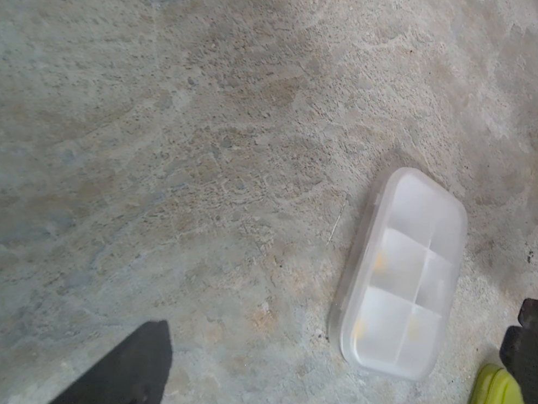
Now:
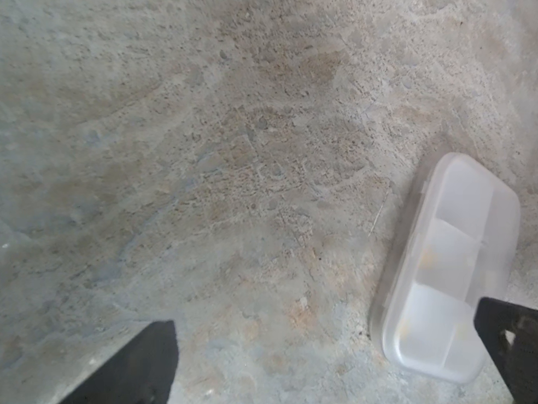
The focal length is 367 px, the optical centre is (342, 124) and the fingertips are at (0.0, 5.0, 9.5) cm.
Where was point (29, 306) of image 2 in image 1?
[4, 312]
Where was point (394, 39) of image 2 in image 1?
[349, 66]
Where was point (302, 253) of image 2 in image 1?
[263, 261]
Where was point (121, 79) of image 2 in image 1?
[95, 103]
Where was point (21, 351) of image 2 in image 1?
out of view
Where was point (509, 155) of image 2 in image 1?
[458, 169]
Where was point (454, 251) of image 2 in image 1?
[405, 257]
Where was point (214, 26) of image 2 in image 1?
[182, 55]
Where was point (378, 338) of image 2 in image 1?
[336, 340]
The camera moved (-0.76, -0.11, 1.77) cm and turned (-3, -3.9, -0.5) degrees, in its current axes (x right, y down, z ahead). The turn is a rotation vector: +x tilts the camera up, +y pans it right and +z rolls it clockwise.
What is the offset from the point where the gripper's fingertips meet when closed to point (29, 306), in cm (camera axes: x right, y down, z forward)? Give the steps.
Match in image 1: (4, 312)
Lens distortion: small
With the camera's turn undone = (4, 312) rotated by (3, 3.9, 0.5) degrees = (53, 276)
Disparity in y = 276 - 306 = -30 px
Pixels from centre = 276 - 124 = 152 px
Depth = (focal length * move down - pixels from centre * move ahead) / disparity = (367 * (-0.11) - 152 * 1.77) / (-30) = (-40.37 - 269.04) / (-30) = -309.41 / (-30) = 10.3 cm
Right of the camera ~ -8.8 cm
Down from the camera ~ 4.8 cm
From the fingertips = (right, down, depth) - fingertips = (-8.8, 4.8, 10.3) - (0.0, 5.0, 9.5) = (-8.8, -0.2, 0.8) cm
Would the fingertips close on that exact spot? no
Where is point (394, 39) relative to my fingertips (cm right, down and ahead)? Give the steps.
Match in image 1: (349, 66)
Lens distortion: small
With the camera's turn undone = (349, 66) rotated by (3, 3.9, 0.5) degrees = (375, 46)
Disparity in x = 375 - 394 = -19 px
Pixels from centre = 375 - 342 = 33 px
Depth = (focal length * move right - pixels from centre * move ahead) / disparity = (367 * (-0.76) - 33 * 1.77) / (-19) = (-278.92 - 58.41) / (-19) = -337.33 / (-19) = 17.8 cm
Right of the camera ~ 2.5 cm
Down from the camera ~ -3.8 cm
From the fingertips = (right, down, depth) - fingertips = (2.5, -3.8, 17.8) - (0.0, 5.0, 9.5) = (2.5, -8.8, 8.3) cm
Would the fingertips close on that exact spot? no
